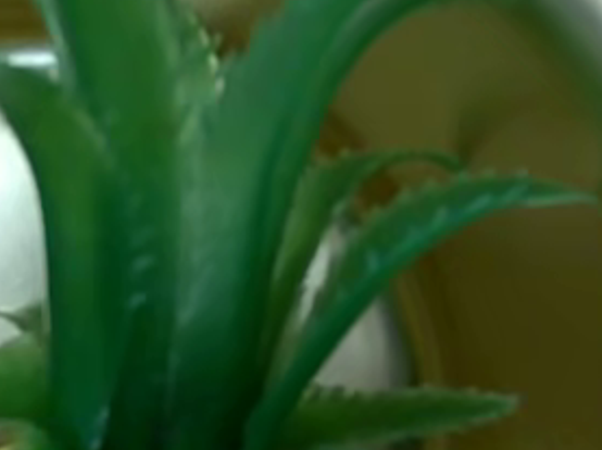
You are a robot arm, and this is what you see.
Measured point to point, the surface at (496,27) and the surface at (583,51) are 0.9 centimeters apart.
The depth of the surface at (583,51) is 7.8 centimeters.
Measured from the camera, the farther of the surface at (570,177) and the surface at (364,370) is the surface at (364,370).
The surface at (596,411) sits 10.0 centimeters from the camera.
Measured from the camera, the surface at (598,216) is 8.9 centimeters away.
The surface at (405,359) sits 14.3 centimeters from the camera.
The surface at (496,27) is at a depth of 8.4 centimeters.
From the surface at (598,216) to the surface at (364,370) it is 6.2 centimeters.
